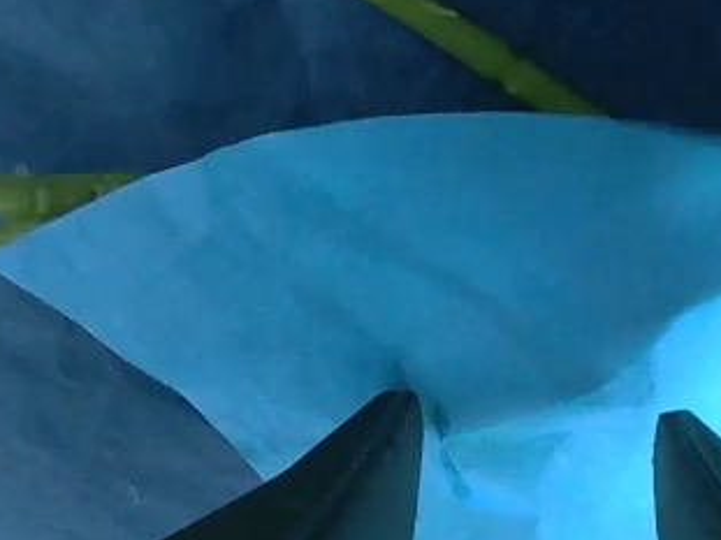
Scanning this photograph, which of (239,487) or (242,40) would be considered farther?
(239,487)

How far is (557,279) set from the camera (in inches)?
5.23

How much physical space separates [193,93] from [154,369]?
0.119 ft

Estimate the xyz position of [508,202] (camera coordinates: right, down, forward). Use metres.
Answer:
(0.019, -0.009, 0.129)

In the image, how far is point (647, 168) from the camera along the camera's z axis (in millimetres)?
128

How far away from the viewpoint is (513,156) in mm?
128

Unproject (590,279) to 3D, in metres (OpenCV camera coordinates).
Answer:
(0.031, 0.001, 0.133)

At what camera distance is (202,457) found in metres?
0.148

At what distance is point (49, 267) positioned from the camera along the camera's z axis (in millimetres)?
130

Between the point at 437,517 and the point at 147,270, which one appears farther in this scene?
the point at 437,517

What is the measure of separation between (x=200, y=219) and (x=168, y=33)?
0.074ft

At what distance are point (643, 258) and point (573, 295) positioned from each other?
0.035 ft

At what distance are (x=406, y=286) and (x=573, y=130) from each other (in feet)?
0.097

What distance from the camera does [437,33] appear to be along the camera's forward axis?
12.6 cm

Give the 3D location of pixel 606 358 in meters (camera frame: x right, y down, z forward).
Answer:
(0.035, 0.012, 0.137)

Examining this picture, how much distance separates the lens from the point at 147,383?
142 millimetres

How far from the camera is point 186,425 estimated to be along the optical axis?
145 millimetres

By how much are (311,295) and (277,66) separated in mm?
29

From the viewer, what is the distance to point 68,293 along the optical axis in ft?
0.433

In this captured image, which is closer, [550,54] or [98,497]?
[550,54]

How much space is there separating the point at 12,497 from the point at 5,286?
0.110 ft
